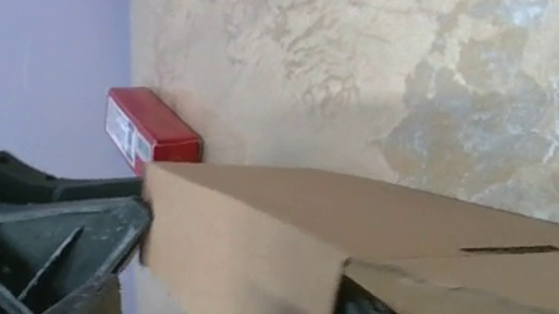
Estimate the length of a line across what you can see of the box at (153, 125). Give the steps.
Physical span ≈ 6.1 cm
Edge pixels: (120, 149), (173, 112)
Apparent span = √((173 − 120)² + (149 − 112)²) = 65 px
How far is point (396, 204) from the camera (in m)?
0.197
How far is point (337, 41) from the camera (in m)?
0.285
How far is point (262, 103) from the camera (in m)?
0.365
